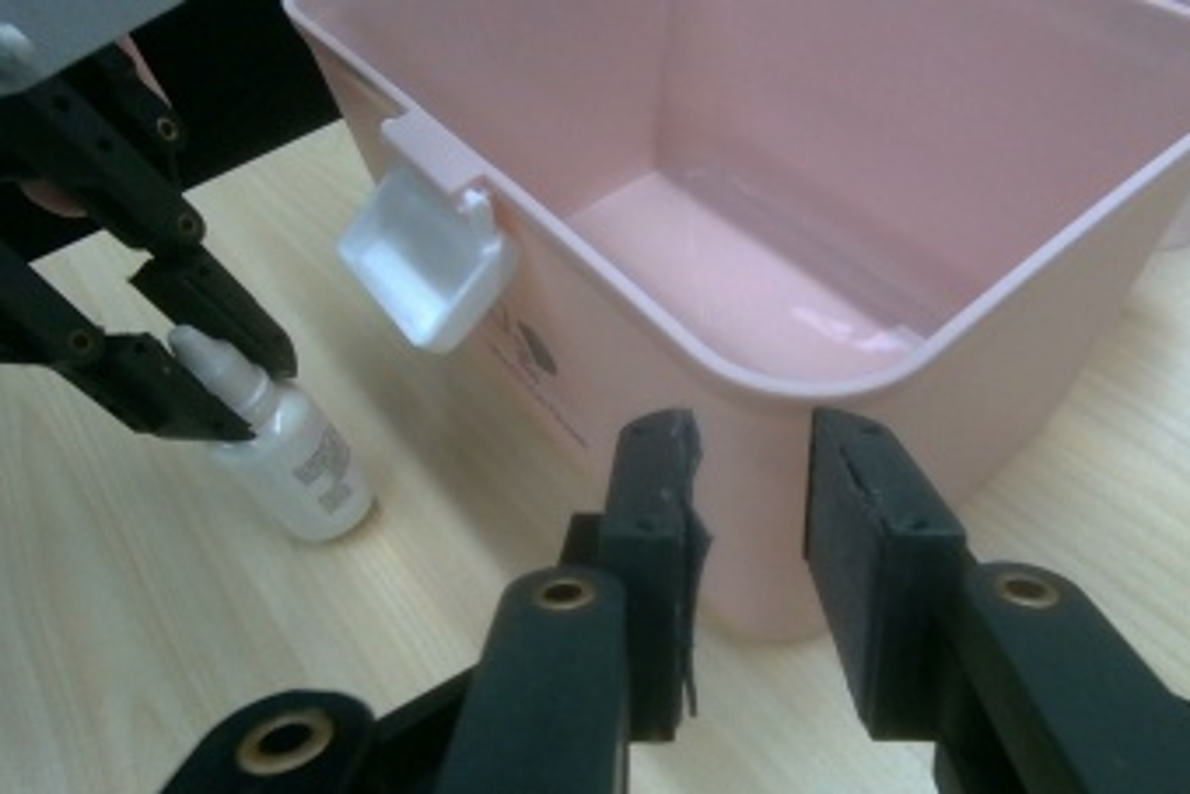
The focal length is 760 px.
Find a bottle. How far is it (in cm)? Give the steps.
Pixel: (295, 459)
Edges: (168, 335), (356, 523)
Size in pixels = √((356 − 168)² + (523 − 335)²) = 266 px
Actual size ≈ 7.9 cm
Depth = focal length × actual size ÷ size in pixels = 760 × 7.9 ÷ 266 = 22.6 cm
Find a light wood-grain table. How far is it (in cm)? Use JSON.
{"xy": [92, 613], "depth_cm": 24.3}
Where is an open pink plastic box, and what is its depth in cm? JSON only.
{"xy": [761, 264], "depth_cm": 31.7}
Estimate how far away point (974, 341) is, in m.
0.116
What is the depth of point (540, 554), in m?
0.246
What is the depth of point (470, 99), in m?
0.276
